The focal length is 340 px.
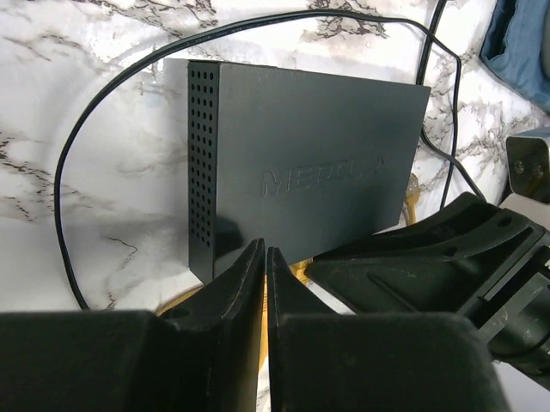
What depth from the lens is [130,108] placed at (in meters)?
0.128

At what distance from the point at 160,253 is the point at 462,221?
0.610ft

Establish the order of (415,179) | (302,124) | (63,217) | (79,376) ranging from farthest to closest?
(415,179) → (302,124) → (63,217) → (79,376)

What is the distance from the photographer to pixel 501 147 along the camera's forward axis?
0.422 metres

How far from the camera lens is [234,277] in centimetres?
10.2

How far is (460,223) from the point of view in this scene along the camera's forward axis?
0.712 feet

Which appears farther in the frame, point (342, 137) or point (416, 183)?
point (416, 183)

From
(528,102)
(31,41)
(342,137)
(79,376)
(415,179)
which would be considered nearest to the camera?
(79,376)

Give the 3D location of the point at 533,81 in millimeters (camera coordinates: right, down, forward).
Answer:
(289, -146, 376)

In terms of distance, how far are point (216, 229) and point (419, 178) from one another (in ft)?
0.743

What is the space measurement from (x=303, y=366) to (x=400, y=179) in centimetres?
21.8

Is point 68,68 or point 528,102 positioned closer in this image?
point 68,68

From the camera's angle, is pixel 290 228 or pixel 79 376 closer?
pixel 79 376

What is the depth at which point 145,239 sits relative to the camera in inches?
5.95

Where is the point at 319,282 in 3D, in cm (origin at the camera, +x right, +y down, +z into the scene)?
(2.6, 4.5, 20.6)

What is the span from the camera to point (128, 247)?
0.147 metres

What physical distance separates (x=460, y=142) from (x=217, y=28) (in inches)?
11.32

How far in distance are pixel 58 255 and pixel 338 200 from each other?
0.139 m

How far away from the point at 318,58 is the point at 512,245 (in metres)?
0.144

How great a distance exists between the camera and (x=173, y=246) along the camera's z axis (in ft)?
0.530

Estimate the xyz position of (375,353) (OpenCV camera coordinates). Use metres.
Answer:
(0.010, 0.014, 0.033)

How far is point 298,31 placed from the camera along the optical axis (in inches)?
6.51

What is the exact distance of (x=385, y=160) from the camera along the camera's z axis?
0.212 metres
